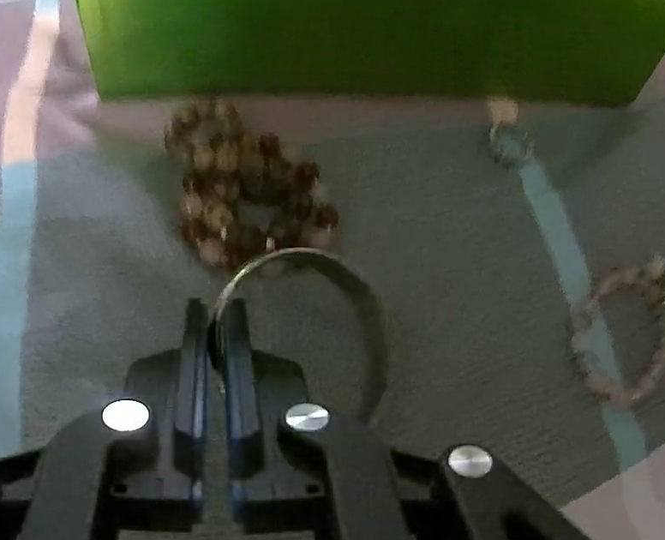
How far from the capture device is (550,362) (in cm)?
17.9

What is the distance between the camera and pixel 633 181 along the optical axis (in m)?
0.227

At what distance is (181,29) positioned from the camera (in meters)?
0.168

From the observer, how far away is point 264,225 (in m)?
0.180

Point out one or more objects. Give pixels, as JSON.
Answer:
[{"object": "metal bangle", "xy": [319, 297]}]

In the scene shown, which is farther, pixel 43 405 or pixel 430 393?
pixel 430 393

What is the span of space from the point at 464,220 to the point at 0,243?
0.170 m

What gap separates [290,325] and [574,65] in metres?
0.175

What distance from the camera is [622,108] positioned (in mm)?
250

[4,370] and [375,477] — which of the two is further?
[4,370]

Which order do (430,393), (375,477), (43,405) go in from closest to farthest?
(375,477) < (43,405) < (430,393)

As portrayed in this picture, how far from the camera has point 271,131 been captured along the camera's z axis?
200 millimetres

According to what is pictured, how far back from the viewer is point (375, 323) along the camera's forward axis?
0.173 m

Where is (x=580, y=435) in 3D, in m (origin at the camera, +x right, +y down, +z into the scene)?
(0.091, 0.061, 0.168)

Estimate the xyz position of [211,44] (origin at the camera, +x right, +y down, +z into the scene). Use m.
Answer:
(-0.043, -0.082, 0.177)

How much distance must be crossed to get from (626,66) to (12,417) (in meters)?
0.295

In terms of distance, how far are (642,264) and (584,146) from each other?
0.209 feet

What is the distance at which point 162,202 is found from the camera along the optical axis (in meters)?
0.177
